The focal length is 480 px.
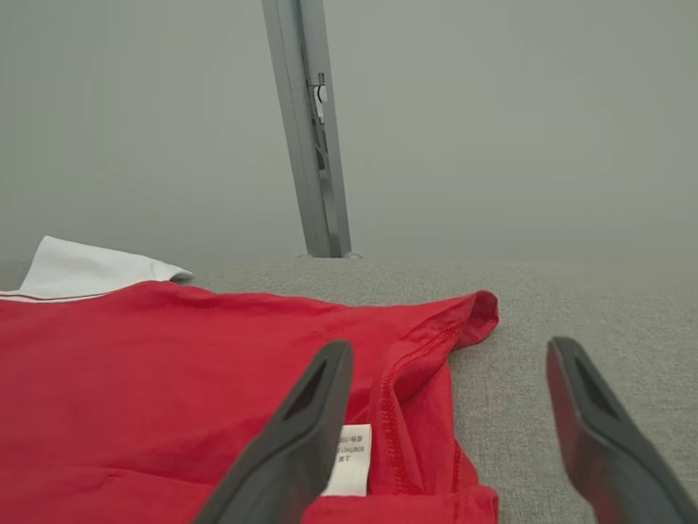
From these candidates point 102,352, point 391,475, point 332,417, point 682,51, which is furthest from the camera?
point 682,51

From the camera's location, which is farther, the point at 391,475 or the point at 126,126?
the point at 126,126

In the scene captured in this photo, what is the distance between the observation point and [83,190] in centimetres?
84.6

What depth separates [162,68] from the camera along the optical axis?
72.6cm

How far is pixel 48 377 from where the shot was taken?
317 millimetres

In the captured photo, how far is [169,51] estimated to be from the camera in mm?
714

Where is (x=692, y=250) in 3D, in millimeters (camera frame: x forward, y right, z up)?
(627, 492, 22)

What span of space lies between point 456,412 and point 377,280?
0.185 meters

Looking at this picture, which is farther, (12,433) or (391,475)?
(12,433)

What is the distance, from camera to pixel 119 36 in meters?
0.723

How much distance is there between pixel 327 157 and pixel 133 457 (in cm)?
55.7

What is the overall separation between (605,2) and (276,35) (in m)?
0.405

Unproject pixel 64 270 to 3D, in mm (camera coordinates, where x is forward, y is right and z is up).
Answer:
(449, -232, -9)

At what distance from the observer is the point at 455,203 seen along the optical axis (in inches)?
27.79

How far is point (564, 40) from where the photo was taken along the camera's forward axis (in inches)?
22.78

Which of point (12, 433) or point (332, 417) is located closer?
point (332, 417)

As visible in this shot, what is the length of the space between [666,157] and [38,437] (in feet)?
2.294

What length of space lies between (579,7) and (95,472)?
0.642 metres

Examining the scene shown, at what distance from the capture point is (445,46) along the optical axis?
2.044ft

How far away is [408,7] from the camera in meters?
0.617

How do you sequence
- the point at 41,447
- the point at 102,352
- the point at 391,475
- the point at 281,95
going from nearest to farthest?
the point at 391,475 < the point at 41,447 < the point at 102,352 < the point at 281,95

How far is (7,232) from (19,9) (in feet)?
1.191

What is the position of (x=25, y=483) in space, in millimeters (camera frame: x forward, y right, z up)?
(223, -137, -95)
